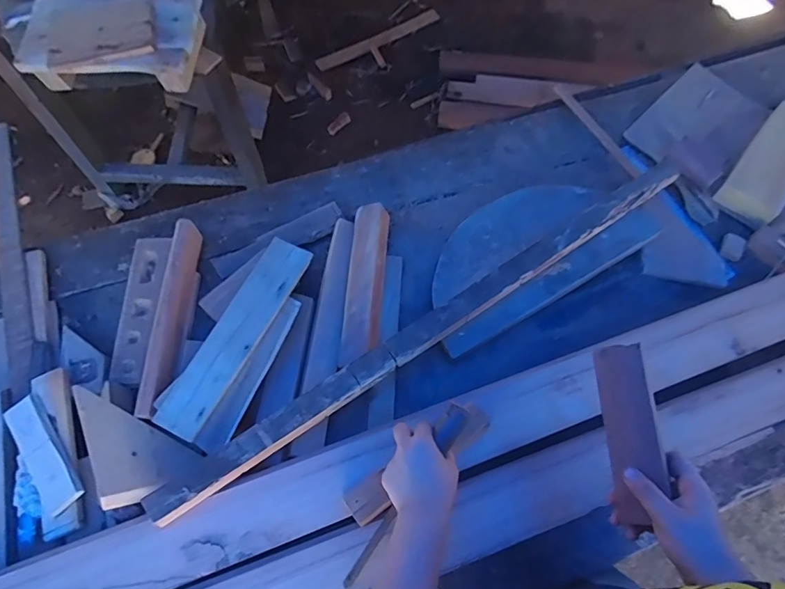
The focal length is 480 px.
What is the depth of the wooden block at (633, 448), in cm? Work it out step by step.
Opposite edges: (624, 344), (648, 531)
Actual span ≈ 19.6 cm
Apparent span = √((648 − 624)² + (531 − 344)²) = 189 px
Depth = focal length × actual span / apparent span = 480 × 19.6 / 189 = 49.8 cm
